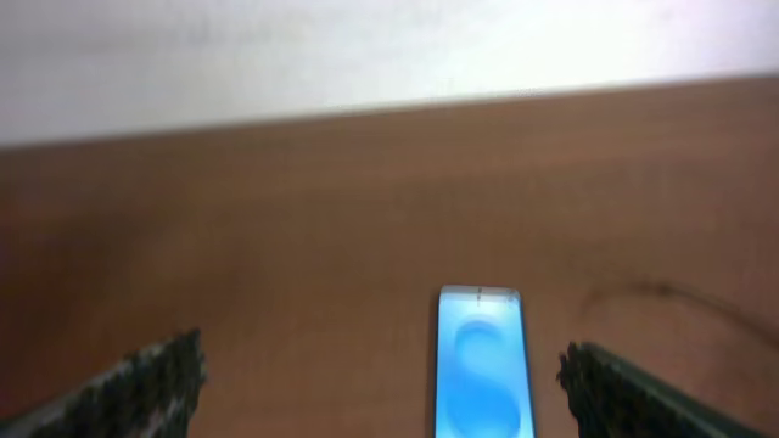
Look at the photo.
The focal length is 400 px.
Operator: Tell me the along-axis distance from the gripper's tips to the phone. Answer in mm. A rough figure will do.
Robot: Roughly 164 millimetres.
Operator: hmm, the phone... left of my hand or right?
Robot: I'd say right.
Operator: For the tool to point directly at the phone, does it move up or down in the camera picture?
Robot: Shift down, then it points at the phone.
